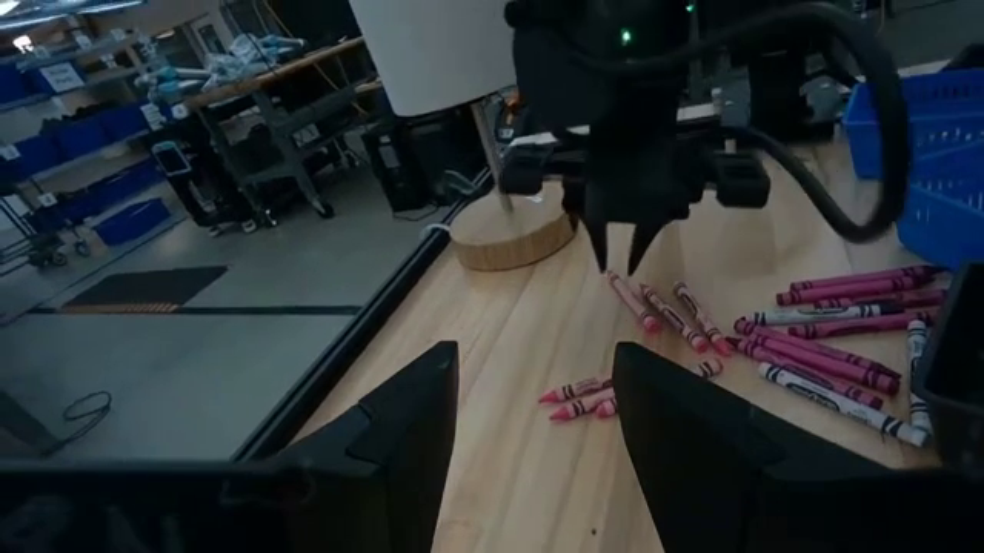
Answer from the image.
fingertip-to-thin crayon located at (x=774, y=374) distance: 24.6 cm
shift to point the gripper at the black basket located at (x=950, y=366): 21.0 cm to the right / 6.5 cm down
